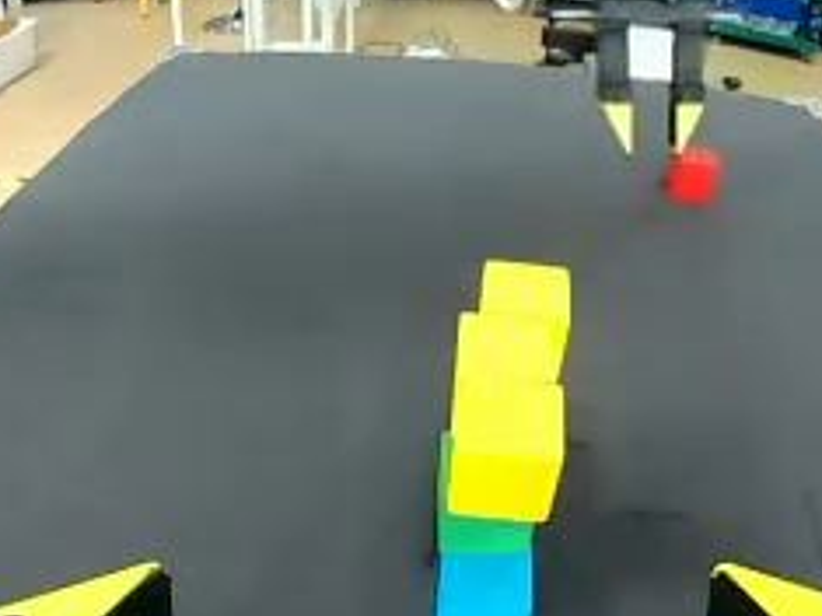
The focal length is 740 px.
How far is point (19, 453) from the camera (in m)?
0.29
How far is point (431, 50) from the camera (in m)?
3.12
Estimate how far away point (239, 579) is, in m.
0.25
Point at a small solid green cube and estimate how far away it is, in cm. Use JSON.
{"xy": [456, 533], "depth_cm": 23.3}
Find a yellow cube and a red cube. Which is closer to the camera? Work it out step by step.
Yellow cube: pixel (508, 428), depth ≈ 20.4 cm
Red cube: pixel (697, 169), depth ≈ 49.3 cm
Comparison: 20.4 < 49.3
Closer: yellow cube
